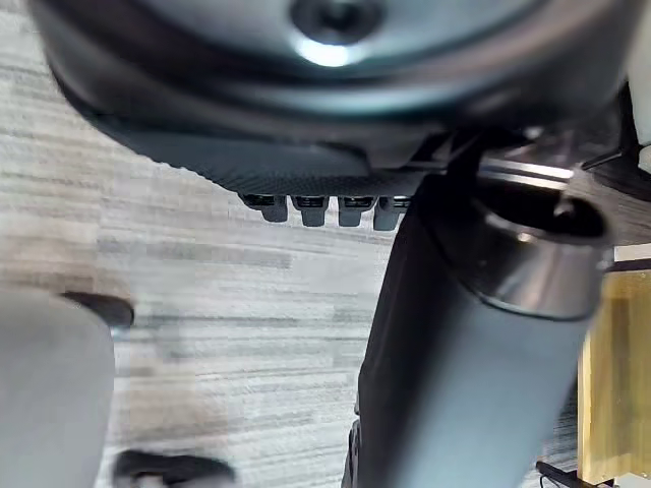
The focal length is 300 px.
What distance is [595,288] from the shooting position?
0.133 ft

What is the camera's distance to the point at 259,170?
0.060 m

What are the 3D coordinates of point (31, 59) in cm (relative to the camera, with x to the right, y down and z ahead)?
(-46.8, -30.3, 44.3)

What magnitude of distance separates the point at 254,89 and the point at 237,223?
0.537m

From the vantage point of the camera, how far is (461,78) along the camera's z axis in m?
0.039

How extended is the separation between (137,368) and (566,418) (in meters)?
1.103

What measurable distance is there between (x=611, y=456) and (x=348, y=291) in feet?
2.547

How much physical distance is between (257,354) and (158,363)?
0.524ft

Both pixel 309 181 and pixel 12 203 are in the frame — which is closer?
pixel 309 181

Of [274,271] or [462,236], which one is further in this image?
[274,271]

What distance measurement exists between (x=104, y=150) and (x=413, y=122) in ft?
1.951

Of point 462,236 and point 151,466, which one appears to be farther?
point 151,466

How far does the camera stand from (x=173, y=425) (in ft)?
1.662

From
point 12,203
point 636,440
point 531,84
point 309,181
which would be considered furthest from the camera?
point 636,440

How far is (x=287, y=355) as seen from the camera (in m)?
0.585

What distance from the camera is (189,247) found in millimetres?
518

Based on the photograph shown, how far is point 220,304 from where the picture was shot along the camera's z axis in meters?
0.537

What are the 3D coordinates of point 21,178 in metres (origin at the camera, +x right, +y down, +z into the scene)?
(-0.466, -0.118, 0.437)

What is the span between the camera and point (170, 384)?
506 millimetres

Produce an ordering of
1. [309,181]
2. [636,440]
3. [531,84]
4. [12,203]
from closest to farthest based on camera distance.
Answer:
[531,84]
[309,181]
[12,203]
[636,440]

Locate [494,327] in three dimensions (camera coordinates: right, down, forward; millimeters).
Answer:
(20, 9, 40)

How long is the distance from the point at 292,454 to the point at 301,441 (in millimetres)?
28

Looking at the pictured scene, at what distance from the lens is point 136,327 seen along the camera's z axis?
48.7 centimetres
